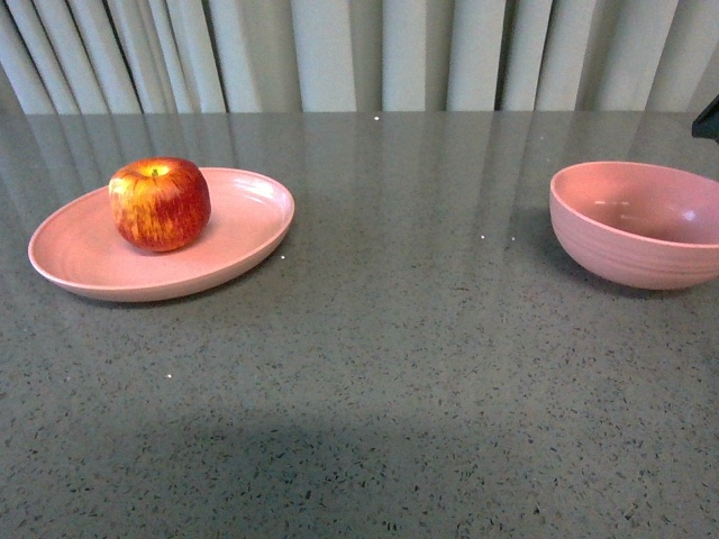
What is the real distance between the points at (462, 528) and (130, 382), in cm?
18.9
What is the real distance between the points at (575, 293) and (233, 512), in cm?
25.8
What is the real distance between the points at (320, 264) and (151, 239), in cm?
12.5
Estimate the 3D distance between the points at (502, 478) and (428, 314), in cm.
11.6
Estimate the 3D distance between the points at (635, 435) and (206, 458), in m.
0.211
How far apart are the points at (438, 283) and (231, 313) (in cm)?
14.8
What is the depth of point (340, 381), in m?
0.247
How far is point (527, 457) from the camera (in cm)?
20.8
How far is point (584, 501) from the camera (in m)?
0.191
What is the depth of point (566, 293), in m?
0.312
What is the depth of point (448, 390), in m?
0.241
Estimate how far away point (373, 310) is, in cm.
29.9
